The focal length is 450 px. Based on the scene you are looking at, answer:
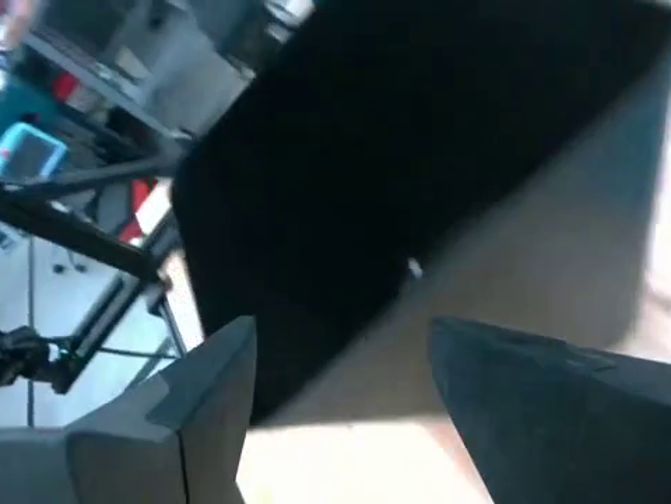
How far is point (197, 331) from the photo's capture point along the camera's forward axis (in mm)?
583

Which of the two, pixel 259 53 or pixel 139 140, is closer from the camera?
pixel 259 53

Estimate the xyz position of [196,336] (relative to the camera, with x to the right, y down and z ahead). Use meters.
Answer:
(-0.184, 0.112, 0.582)

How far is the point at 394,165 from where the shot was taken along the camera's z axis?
1.101ft

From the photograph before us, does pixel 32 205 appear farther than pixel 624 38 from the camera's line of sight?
Yes

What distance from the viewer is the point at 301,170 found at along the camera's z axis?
0.312m

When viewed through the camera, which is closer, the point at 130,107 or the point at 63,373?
the point at 63,373

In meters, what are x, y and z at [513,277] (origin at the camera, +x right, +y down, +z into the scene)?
(0.068, 0.010, 0.179)

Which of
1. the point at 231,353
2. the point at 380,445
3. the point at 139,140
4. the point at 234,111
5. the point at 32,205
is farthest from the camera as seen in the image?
the point at 139,140

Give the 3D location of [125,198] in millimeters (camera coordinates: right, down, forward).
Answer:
(-1028, -263, 2121)

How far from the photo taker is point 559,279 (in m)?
0.196

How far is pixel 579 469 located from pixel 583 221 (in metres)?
0.128

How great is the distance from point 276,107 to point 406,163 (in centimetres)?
10.7

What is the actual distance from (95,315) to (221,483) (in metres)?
0.783

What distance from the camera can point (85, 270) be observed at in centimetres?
289.0

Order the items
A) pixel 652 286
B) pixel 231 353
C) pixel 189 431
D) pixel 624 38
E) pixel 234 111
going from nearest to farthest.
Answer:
pixel 189 431 → pixel 231 353 → pixel 624 38 → pixel 234 111 → pixel 652 286

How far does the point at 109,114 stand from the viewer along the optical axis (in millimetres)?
2887

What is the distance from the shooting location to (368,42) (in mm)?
269

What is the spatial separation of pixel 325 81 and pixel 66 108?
2507 millimetres

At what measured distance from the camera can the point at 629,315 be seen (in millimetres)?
281

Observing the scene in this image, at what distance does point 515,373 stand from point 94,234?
0.667 m

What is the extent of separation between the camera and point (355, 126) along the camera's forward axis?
306mm

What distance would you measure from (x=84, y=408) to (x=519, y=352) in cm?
264.7
